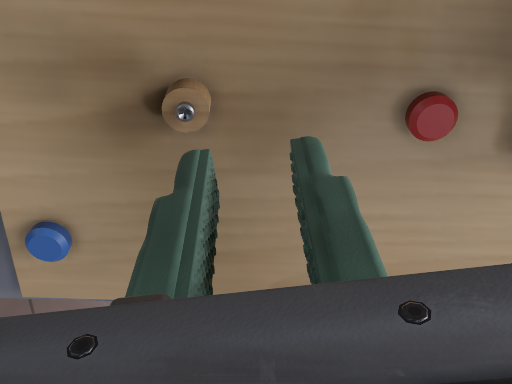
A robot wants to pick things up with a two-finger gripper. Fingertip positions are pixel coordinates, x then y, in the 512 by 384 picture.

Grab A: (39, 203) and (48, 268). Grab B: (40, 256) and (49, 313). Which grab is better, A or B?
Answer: A

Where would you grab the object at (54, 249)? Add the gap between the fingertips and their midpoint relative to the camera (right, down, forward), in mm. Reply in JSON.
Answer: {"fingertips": [[11, 218], [89, 255]], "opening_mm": 46, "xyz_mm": [-116, 26, 267]}

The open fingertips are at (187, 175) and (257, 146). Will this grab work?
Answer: No

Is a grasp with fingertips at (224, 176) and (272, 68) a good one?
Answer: No

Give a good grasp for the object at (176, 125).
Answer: [[142, 89], [232, 116]]

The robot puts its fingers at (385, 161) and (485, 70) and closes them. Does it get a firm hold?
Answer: Yes

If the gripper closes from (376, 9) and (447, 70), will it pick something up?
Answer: No

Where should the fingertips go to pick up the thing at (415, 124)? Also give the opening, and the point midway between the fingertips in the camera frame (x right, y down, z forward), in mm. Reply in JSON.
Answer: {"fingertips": [[392, 145], [468, 81]], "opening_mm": 46, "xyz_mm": [87, -39, 235]}

